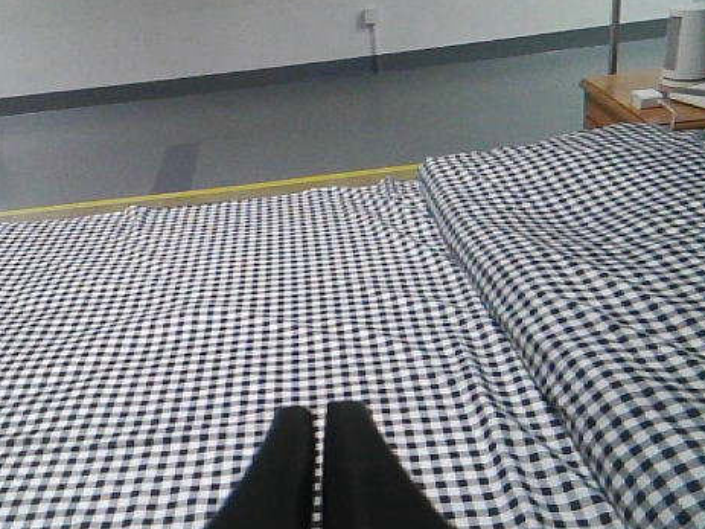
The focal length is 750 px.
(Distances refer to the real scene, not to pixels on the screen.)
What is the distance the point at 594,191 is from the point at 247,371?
2.016ft

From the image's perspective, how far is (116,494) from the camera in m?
0.772

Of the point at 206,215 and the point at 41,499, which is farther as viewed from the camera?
the point at 206,215

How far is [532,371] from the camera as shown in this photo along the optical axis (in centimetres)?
87.9

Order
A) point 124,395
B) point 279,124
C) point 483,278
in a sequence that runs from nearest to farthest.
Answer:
1. point 124,395
2. point 483,278
3. point 279,124

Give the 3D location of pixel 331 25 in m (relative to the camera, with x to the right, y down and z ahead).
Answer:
(-0.133, -1.468, 4.658)

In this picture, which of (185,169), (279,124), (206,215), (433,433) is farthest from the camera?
(279,124)

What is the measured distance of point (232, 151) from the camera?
140.35 inches

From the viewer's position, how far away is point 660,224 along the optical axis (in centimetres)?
105.7

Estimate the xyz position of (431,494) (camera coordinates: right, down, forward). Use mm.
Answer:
(76, 222, 734)

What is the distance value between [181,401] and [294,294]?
0.913ft

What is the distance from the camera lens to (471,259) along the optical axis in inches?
43.86

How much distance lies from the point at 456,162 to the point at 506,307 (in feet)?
1.640

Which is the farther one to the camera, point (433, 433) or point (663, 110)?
point (663, 110)

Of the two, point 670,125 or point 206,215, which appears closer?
point 206,215

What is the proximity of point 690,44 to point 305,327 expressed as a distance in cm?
136.8

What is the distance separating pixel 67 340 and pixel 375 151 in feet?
7.941

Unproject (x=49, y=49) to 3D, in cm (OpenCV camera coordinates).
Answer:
(-184.1, -130.5, 455.0)

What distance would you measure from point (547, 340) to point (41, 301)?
78.9cm

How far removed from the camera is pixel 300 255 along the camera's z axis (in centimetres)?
125.5

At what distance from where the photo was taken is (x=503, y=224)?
1142 mm

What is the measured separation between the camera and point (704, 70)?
6.272 ft

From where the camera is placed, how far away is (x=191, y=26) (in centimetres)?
457.3
